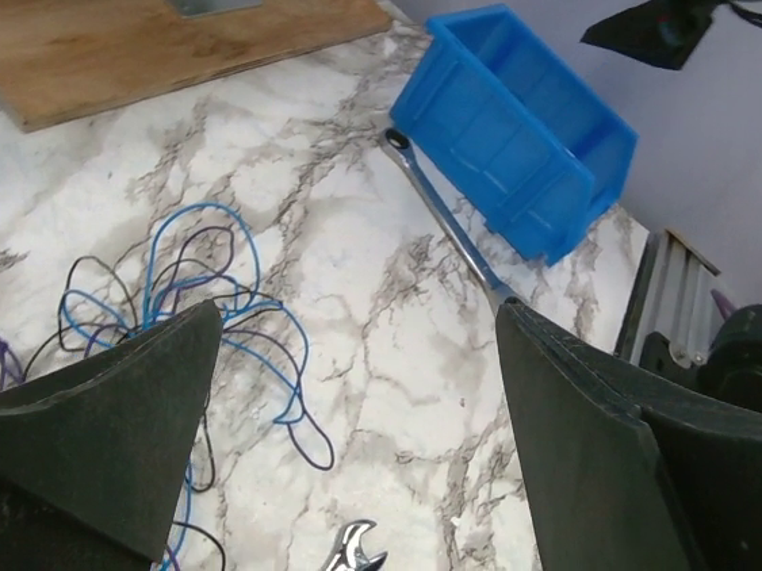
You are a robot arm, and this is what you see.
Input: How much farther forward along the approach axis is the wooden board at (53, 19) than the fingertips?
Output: About 305 mm
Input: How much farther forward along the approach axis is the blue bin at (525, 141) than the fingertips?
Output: About 295 mm
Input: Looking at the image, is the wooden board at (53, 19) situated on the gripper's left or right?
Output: Left
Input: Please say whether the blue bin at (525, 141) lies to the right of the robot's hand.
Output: Yes
